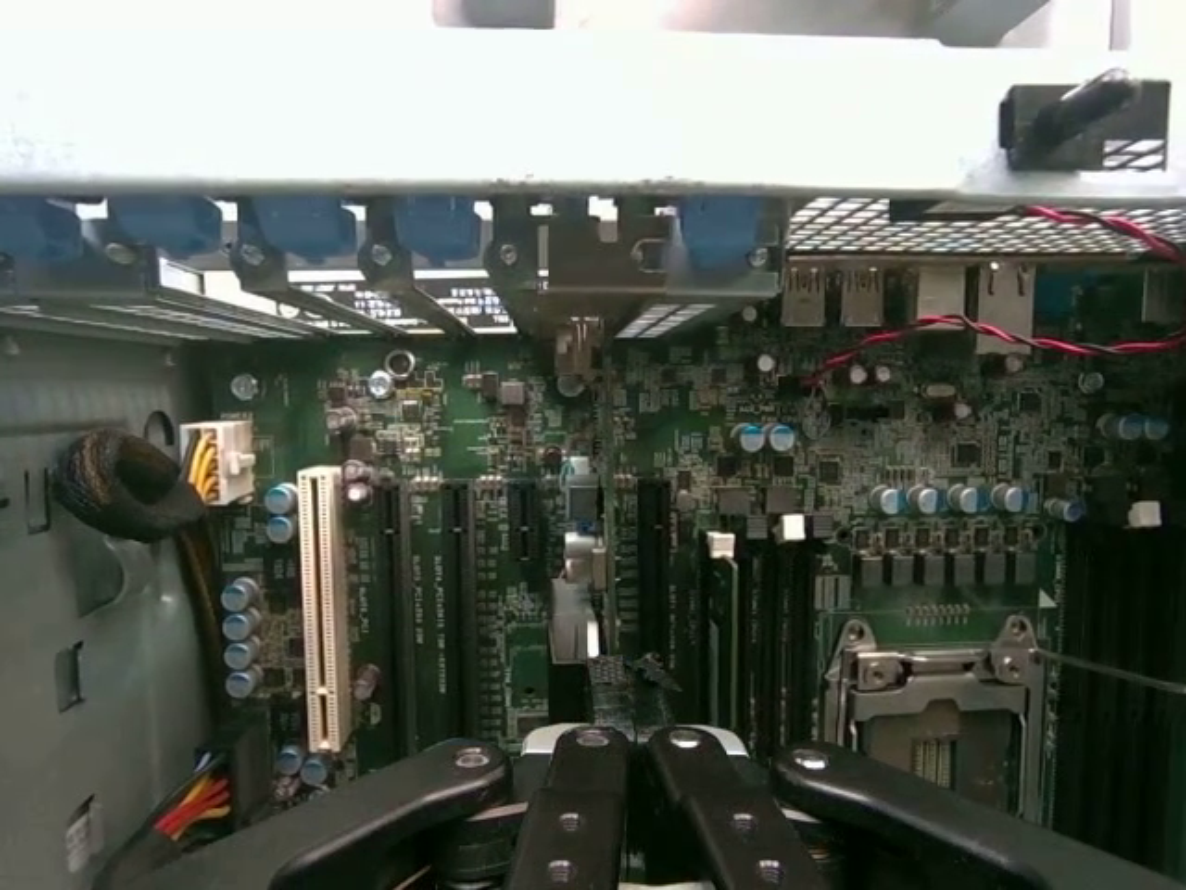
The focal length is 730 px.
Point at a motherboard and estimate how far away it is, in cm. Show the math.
Position in the image: (808, 542)
Edge pixels: (219, 527), (1063, 548)
Size in the image = sqrt((1063 - 219)**2 + (548 - 527)**2) = 844 px
Actual size ~ 27.5 cm
Depth = focal length * actual size / size in the image = 730 * 27.5 / 844 = 23.8 cm
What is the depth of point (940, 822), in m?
0.085
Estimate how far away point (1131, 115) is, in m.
0.081
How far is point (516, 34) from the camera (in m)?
0.076
